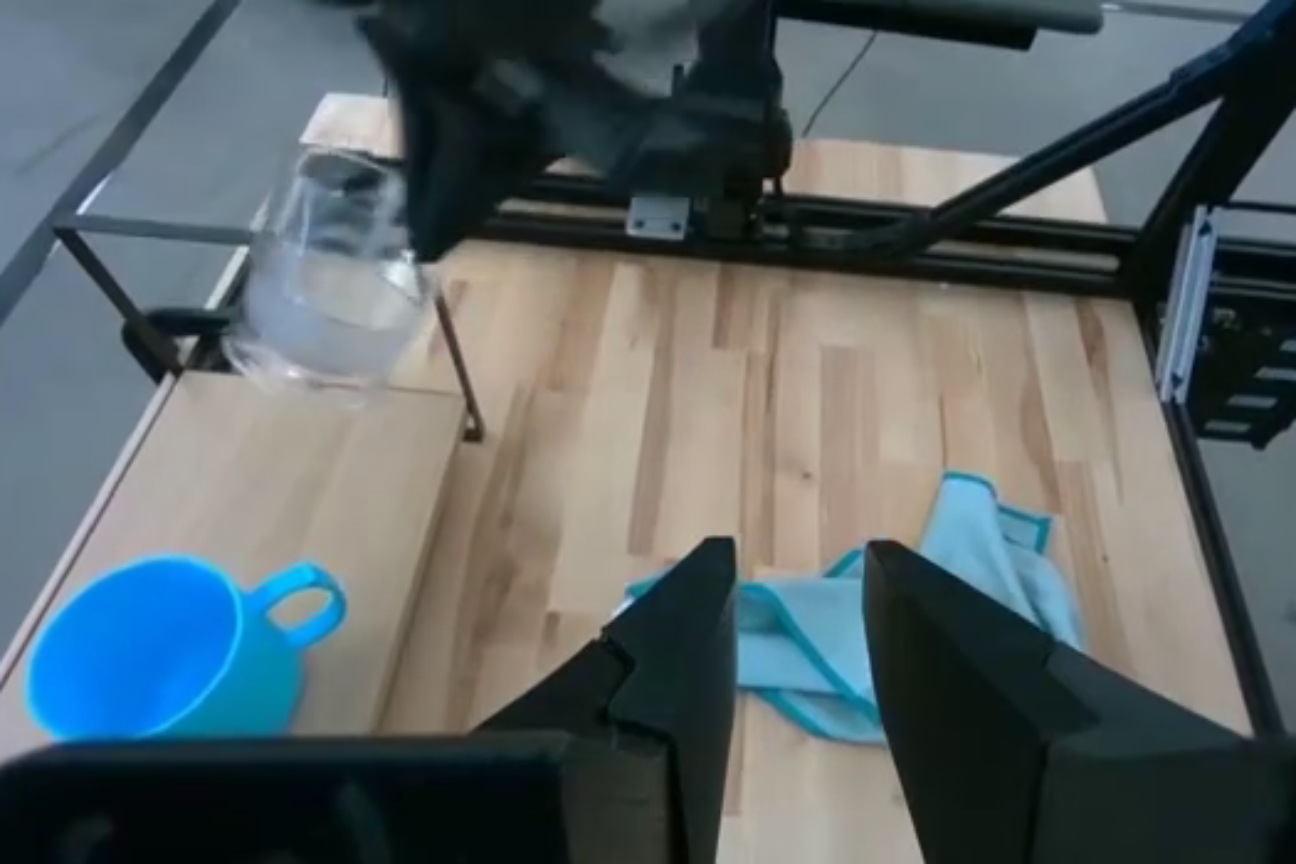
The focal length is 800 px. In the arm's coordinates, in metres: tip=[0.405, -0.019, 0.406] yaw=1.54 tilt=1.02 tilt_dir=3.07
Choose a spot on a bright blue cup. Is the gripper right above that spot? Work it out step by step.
Bright blue cup: pixel (166, 660)
Spot straight below the gripper: below the image
Offset right in the image ≈ -0.282 m
Offset up in the image ≈ 0.109 m
Image right, in the arm's axes = (cos(yaw), sin(yaw)) = (cos(1.54), sin(1.54)) = (0.031, 1.000)
Image up, in the arm's axes = (-sin(yaw), cos(yaw)) = (-1.000, 0.031)
Move = offset right × image right + offset up × image up = -0.282 × (0.031, 1.000) + 0.109 × (-1.000, 0.031) = (-0.118, -0.279) m
Target = tip + move = (0.405, -0.019) + (-0.118, -0.279) = (0.287, -0.298) m
Length of the move = √((-0.118)² + (-0.279)²) = 0.303 m
Lined up (within 0.02 m)? 0.303 ≥ 0.02, so no
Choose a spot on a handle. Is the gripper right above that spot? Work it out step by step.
Handle: pixel (304, 576)
Spot straight below the gripper: below the image
Offset right in the image ≈ -0.206 m
Offset up in the image ≈ 0.139 m
Image right, in the arm's axes = (cos(yaw), sin(yaw)) = (cos(1.54), sin(1.54)) = (0.031, 1.000)
Image up, in the arm's axes = (-sin(yaw), cos(yaw)) = (-1.000, 0.031)
Move = offset right × image right + offset up × image up = -0.206 × (0.031, 1.000) + 0.139 × (-1.000, 0.031) = (-0.145, -0.202) m
Target = tip + move = (0.405, -0.019) + (-0.145, -0.202) = (0.260, -0.221) m
Length of the move = √((-0.145)² + (-0.202)²) = 0.249 m
Lined up (within 0.02 m)? 0.249 ≥ 0.02, so no
